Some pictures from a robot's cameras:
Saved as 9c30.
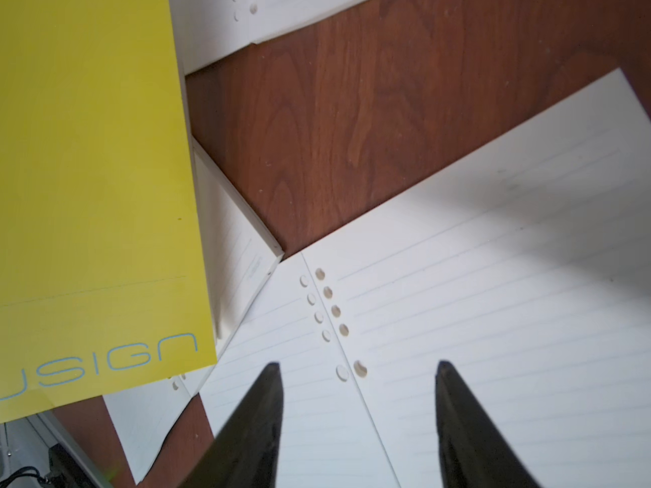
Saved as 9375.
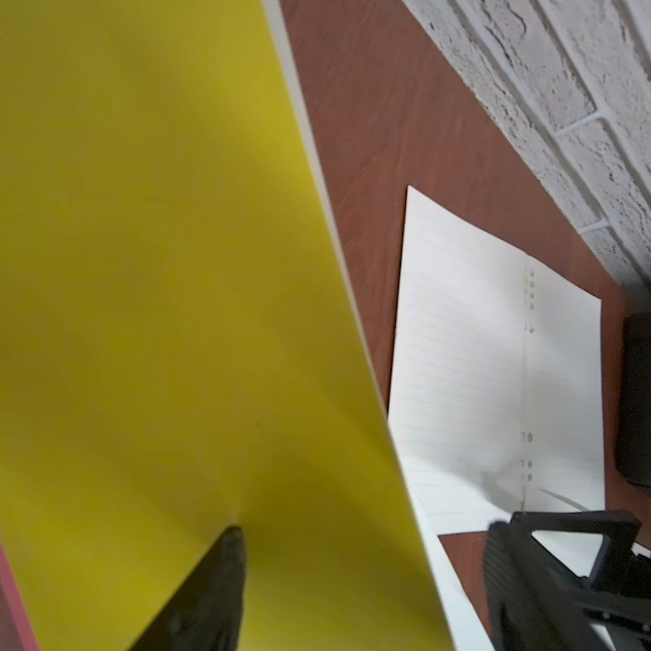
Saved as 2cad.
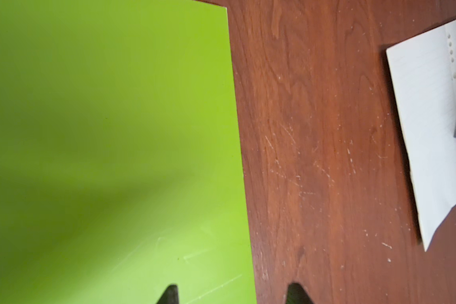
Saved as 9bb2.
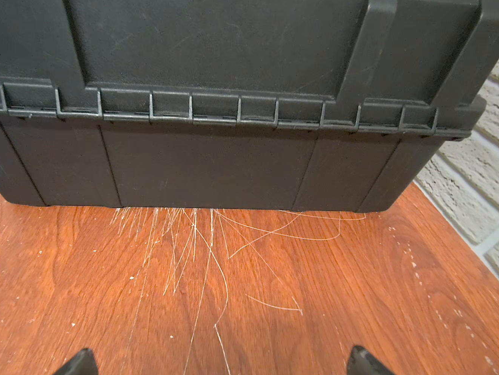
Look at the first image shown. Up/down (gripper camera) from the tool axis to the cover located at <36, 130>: Up.
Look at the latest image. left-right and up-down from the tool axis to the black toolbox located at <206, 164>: Left 2.0 centimetres / up 3.2 centimetres.
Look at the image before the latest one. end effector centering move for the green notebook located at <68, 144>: Left 7.8 centimetres / up 3.1 centimetres.
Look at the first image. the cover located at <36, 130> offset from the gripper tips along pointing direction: 9.1 centimetres.
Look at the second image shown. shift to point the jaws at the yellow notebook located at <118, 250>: Left 5.7 centimetres / up 5.4 centimetres.
